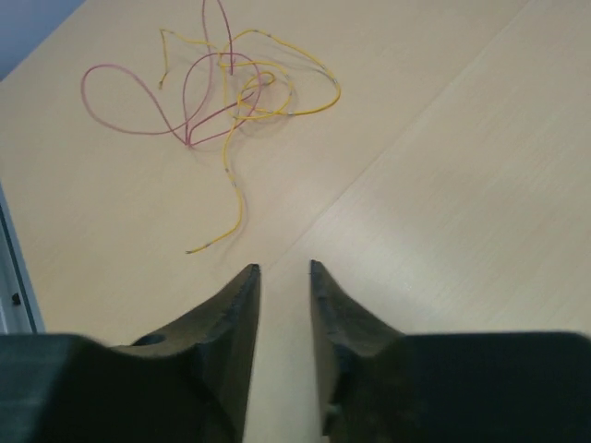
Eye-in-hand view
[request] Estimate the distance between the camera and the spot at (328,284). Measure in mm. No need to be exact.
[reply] 115 millimetres.
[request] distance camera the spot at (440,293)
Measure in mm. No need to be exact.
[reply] 164 millimetres.
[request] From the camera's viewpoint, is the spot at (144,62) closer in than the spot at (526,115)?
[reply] No.
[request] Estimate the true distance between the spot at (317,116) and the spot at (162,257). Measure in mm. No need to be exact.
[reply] 136 millimetres.
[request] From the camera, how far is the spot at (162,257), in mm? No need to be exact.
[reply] 237 millimetres.
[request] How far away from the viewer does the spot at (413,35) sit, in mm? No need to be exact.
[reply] 233 millimetres.
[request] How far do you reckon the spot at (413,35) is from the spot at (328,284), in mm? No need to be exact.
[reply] 195 millimetres.
